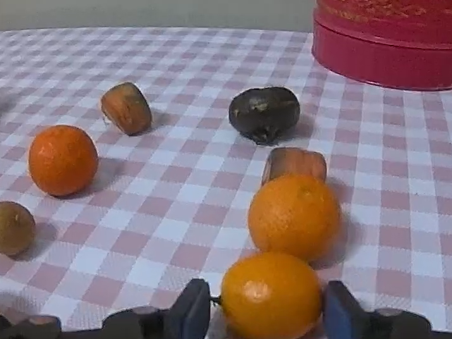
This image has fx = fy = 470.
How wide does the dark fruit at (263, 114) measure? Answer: About 38 millimetres.
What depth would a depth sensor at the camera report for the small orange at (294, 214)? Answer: About 181 millimetres.
